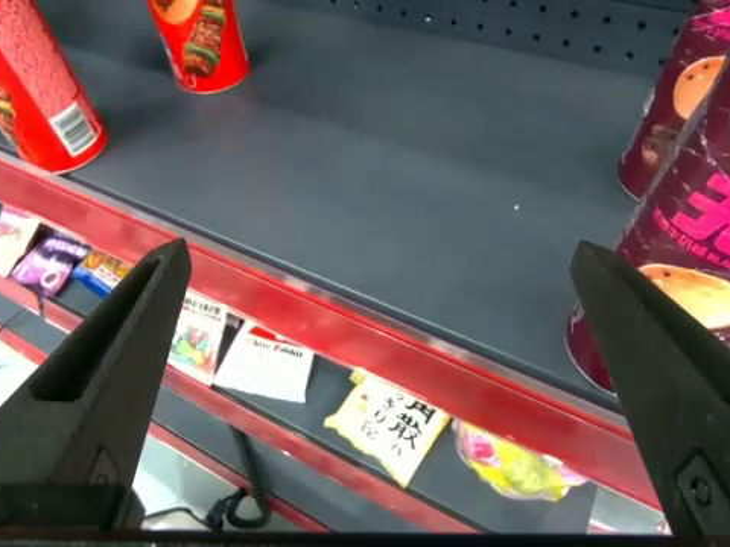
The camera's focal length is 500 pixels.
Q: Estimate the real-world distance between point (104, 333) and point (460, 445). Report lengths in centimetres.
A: 60 centimeters.
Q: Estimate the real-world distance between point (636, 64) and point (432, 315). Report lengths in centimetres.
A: 29 centimeters.
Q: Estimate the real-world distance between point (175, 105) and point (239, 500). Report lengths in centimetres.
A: 84 centimeters.
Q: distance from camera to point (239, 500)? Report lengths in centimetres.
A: 99 centimeters.
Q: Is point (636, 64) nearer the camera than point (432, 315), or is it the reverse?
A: Point (432, 315).
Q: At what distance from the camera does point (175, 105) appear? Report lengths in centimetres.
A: 42 centimeters.
